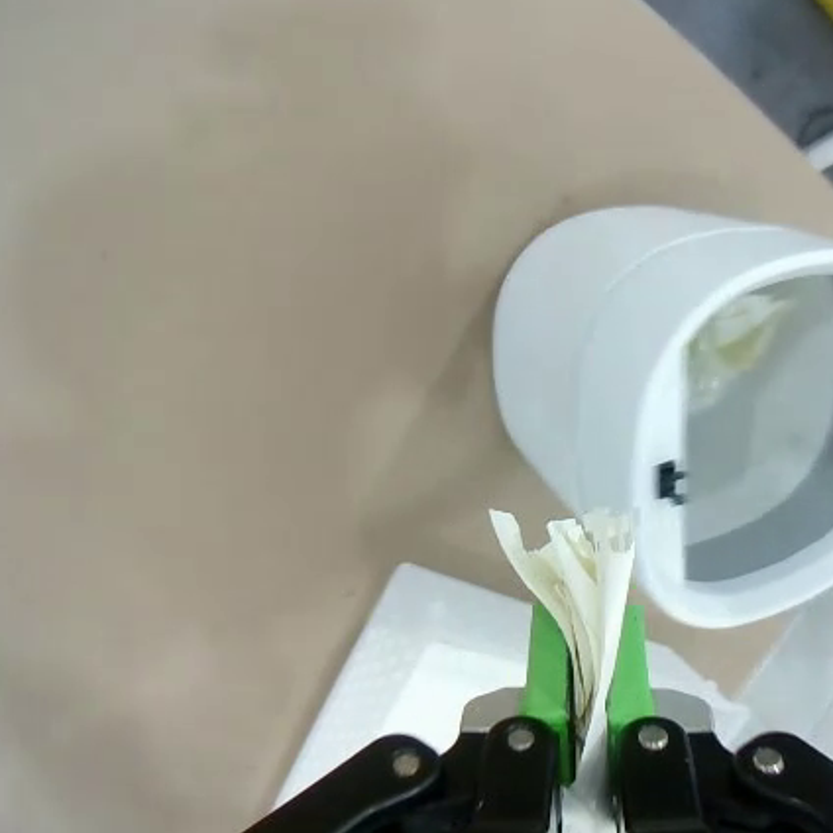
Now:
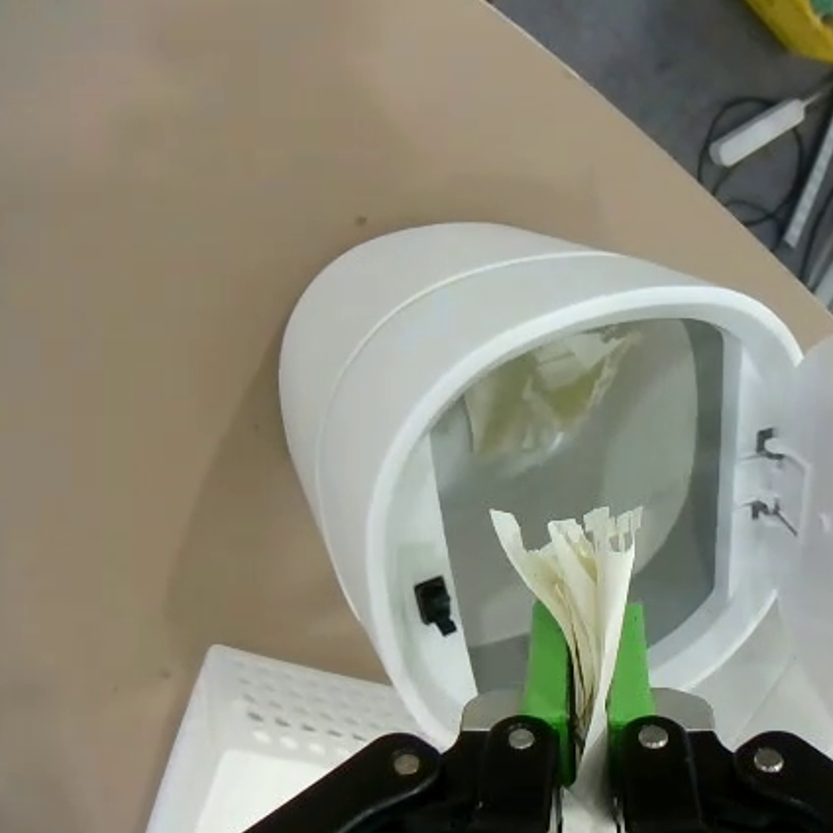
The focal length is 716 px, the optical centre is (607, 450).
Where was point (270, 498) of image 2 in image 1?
[469, 429]
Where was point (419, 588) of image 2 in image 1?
[659, 468]
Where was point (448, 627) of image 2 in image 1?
[677, 500]
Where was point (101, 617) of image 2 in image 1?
[300, 533]
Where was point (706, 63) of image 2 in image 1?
[794, 74]
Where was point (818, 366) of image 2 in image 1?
out of view
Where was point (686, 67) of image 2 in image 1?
[775, 78]
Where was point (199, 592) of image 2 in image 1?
[395, 512]
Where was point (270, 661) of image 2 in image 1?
[450, 579]
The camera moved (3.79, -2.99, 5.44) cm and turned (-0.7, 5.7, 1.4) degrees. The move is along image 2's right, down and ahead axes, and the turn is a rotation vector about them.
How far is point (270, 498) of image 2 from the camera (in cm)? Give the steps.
Same point in image 1: (469, 429)
Lens distortion: too large to triangulate
Estimated depth ≈ 26.0 cm
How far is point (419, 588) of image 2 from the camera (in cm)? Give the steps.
Same point in image 1: (659, 468)
Lens distortion: small
Without the rotation = (659, 468) rotated by (0.7, -5.7, -1.4) degrees = (588, 459)
Parallax in x = 588 - 419 = 169 px
Pixels from centre = 588 - 607 = -19 px
Depth = (focal length × move right - pixels from centre × move ahead) / parallax = (716 × 3.79 - (-19) × 5.44) / 169 = (2713.64 - (-103.36)) / 169 = 2817 / 169 = 16.7 cm
